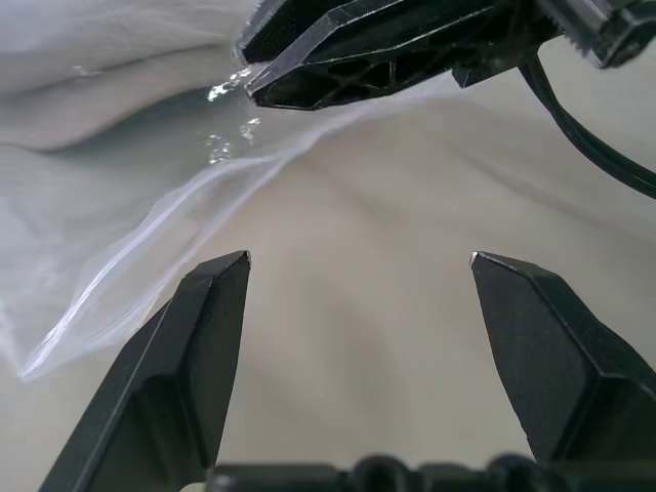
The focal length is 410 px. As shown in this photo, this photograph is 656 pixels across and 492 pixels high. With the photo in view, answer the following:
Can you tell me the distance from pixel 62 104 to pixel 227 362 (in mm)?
173

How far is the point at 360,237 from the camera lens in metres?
0.189

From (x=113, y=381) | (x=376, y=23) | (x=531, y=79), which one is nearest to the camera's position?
(x=113, y=381)

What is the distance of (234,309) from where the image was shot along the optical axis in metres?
0.086

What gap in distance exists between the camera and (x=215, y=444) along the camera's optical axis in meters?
0.072

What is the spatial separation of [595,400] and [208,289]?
0.066 m

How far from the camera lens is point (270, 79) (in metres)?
0.108

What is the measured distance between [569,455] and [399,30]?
3.69 inches

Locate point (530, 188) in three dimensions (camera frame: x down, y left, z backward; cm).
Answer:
(-3.4, -11.5, -22.8)

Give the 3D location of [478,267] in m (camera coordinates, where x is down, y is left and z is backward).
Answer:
(0.005, -0.038, -0.102)

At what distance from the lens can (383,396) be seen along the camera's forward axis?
0.457 feet

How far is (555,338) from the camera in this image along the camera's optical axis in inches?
2.69

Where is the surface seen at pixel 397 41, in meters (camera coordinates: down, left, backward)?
(-0.050, -0.017, -0.096)

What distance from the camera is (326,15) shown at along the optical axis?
98mm

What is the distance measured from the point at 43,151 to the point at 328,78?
152 millimetres

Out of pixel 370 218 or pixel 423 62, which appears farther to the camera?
pixel 370 218

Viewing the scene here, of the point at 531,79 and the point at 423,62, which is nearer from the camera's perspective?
the point at 423,62

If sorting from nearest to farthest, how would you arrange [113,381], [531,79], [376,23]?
[113,381] → [376,23] → [531,79]

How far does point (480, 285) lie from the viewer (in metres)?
0.100

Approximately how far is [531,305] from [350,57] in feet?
0.231

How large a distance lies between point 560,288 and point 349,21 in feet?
0.246

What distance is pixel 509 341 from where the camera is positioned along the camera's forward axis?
83 millimetres

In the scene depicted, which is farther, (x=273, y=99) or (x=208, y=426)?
(x=273, y=99)
